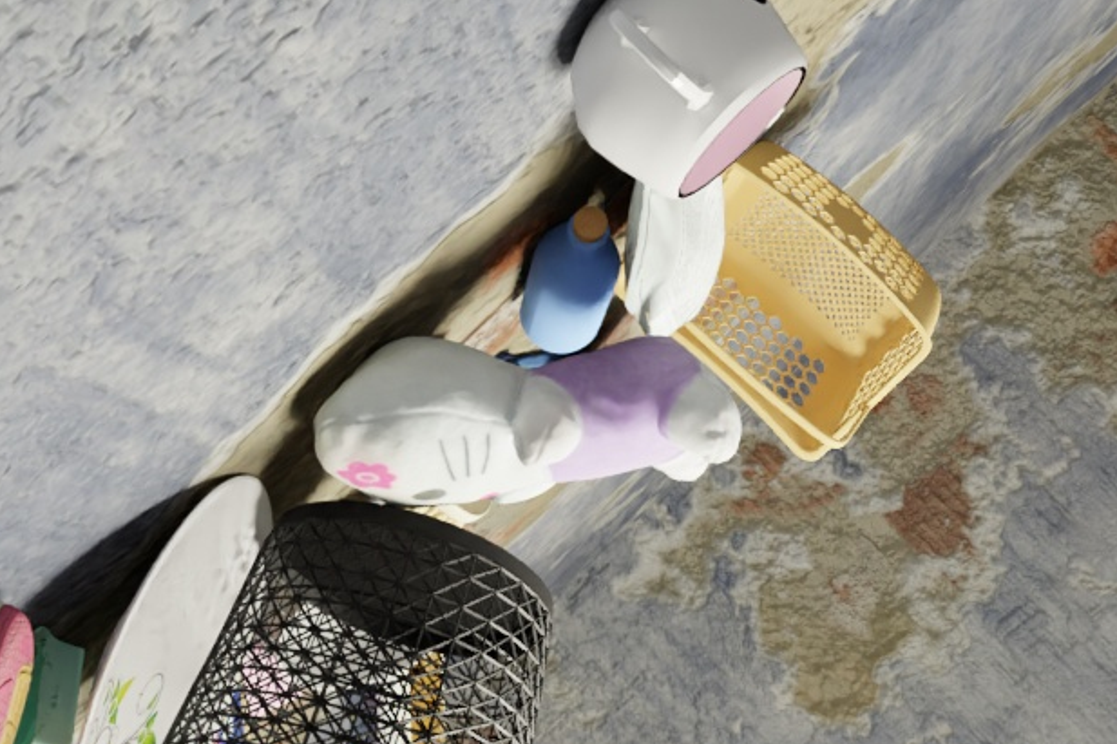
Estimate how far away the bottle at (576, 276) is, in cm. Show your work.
Endpoints: (595, 196), (551, 355)
Physical span ≈ 9.1 cm
Span in the image = √((595 − 551)² + (355 − 196)²) = 165 px
Focal length ≈ 1660 px
Distance = focal length × physical span ÷ span in the image = 1660 × 9.1 ÷ 165 = 91.6 cm
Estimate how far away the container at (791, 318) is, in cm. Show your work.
Endpoints: (711, 187), (906, 378)
Physical span ≈ 17.6 cm
Span in the image = √((906 − 711)² + (378 − 187)²) = 273 px
Distance = focal length × physical span ÷ span in the image = 1660 × 17.6 ÷ 273 = 107.0 cm
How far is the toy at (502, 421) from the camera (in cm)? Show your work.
Endpoints: (313, 421), (742, 421)
Physical span ≈ 21.9 cm
Span in the image = 742 − 313 = 429 px
Distance = focal length × physical span ÷ span in the image = 1660 × 21.9 ÷ 429 = 84.7 cm
